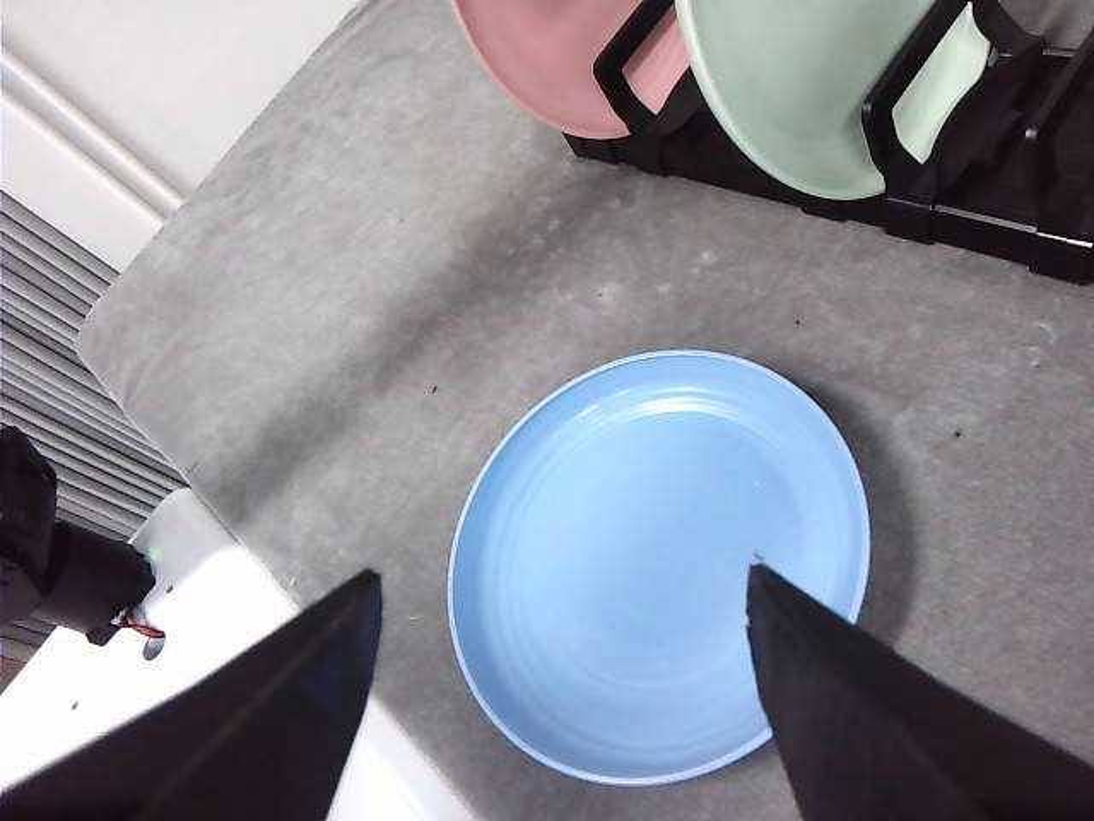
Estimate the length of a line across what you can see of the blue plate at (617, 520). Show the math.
Physical size ≈ 19.7 cm
Edge pixels: (521, 748), (785, 380)
Apparent size = √((785 − 521)² + (748 − 380)²) = 453 px
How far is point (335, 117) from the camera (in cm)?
74.6
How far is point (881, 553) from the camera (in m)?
0.320
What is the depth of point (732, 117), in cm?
33.0
